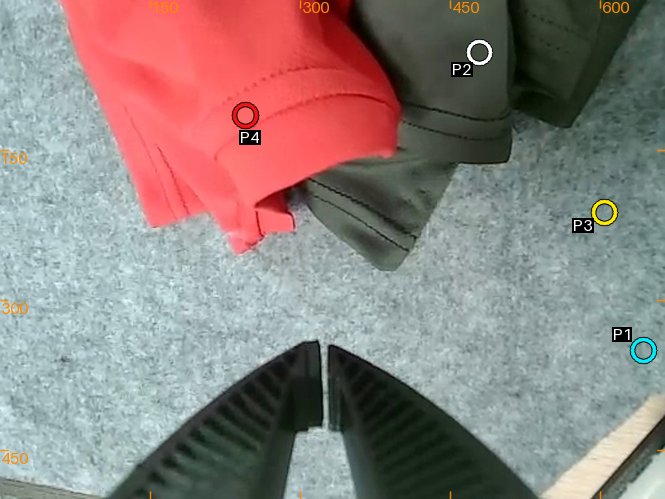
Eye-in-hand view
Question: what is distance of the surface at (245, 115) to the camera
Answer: Roughly 145mm

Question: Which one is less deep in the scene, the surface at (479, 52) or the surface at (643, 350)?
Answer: The surface at (479, 52)

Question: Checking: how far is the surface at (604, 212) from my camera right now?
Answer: Roughly 196mm

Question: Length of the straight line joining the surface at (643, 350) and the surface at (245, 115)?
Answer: Roughly 164mm

